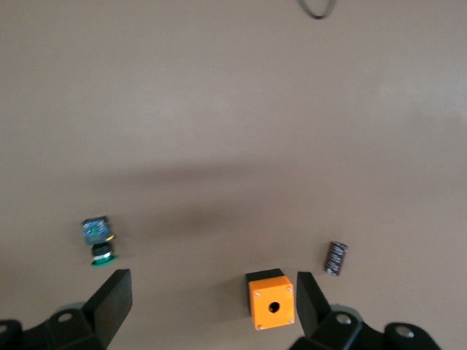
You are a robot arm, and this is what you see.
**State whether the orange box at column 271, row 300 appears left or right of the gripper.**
Right

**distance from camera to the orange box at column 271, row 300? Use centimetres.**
49.5 centimeters

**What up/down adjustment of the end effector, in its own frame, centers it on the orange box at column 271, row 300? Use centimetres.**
19.6 centimeters down

